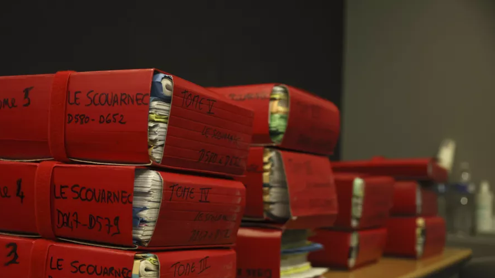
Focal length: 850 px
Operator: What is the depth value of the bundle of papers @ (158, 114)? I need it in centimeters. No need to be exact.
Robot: 112
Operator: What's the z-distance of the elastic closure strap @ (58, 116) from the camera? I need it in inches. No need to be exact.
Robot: 46
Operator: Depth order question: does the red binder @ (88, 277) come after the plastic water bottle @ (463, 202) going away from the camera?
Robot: No.
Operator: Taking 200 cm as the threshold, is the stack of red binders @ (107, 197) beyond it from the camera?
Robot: No.
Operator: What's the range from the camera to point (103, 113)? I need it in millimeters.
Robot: 1133
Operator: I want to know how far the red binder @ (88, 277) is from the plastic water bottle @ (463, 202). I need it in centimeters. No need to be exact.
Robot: 200
